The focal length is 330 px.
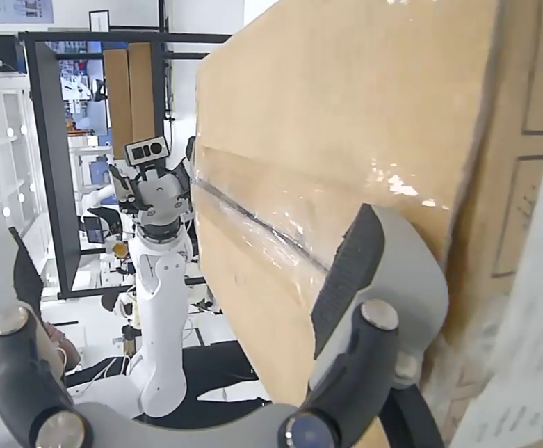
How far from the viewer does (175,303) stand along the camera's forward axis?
0.562 meters

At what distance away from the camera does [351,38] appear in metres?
0.119

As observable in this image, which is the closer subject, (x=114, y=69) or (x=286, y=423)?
(x=286, y=423)

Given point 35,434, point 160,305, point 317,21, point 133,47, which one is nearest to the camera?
point 35,434

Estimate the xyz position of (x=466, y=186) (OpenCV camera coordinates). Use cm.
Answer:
(5.1, -1.0, 9.8)

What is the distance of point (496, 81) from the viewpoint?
3.50 inches

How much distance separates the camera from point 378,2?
0.106 metres

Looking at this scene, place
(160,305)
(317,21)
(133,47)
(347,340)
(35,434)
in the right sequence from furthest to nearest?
(133,47) > (160,305) > (317,21) > (347,340) > (35,434)

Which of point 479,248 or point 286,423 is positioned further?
point 479,248

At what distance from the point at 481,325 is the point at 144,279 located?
1.660ft

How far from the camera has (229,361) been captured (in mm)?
1048

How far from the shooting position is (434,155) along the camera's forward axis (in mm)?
101

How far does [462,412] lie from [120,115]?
93.7cm

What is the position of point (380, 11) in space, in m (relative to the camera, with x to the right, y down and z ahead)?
(0.035, -0.066, 0.106)

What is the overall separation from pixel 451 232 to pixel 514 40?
50 mm

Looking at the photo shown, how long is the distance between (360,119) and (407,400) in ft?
0.272

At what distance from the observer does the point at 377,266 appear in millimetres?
90

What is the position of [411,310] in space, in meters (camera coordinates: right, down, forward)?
(0.032, 0.020, 0.088)

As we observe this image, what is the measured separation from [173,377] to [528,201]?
25.15 inches

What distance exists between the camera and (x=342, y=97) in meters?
0.129

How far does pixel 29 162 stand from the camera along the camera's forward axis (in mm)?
4696

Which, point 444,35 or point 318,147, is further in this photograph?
point 318,147

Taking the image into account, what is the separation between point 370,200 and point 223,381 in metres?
1.024
